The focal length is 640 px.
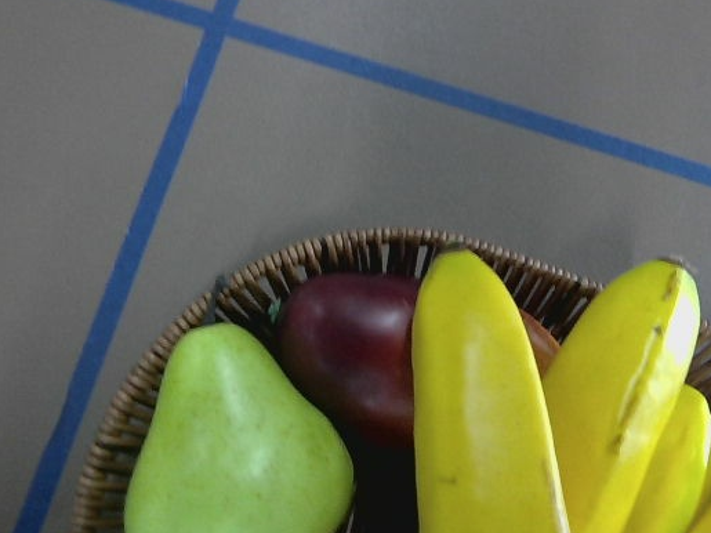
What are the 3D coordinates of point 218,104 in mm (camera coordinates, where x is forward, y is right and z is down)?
(295, -63, -75)

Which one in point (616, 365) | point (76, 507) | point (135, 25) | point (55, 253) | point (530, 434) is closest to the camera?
point (530, 434)

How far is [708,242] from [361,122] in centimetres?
17.9

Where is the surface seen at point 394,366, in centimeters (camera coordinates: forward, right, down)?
(21.5, 1.3, 3.4)

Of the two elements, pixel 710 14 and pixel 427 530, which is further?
pixel 710 14

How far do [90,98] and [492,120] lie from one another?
0.611 feet

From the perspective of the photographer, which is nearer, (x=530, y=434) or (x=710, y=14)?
(x=530, y=434)

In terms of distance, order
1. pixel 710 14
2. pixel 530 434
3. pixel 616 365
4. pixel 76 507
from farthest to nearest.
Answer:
pixel 710 14 → pixel 76 507 → pixel 616 365 → pixel 530 434

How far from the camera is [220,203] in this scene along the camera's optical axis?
0.287 meters

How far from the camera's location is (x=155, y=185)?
0.286m

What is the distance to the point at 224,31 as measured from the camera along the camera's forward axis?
301mm

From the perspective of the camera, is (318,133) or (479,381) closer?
(479,381)

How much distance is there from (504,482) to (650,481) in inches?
2.83

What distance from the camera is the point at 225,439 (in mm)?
201

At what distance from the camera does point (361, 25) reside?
12.15 inches

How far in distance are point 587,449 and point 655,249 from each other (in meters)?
0.151

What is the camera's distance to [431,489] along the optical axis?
0.169 m

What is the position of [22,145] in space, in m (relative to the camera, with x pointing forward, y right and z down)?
(0.283, -0.146, -0.053)

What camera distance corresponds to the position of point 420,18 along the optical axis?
31.2cm

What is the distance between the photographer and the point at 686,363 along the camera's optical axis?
20.3cm

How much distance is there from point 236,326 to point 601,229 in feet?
0.591

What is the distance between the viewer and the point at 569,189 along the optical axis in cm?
30.4

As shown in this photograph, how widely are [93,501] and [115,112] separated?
0.544ft
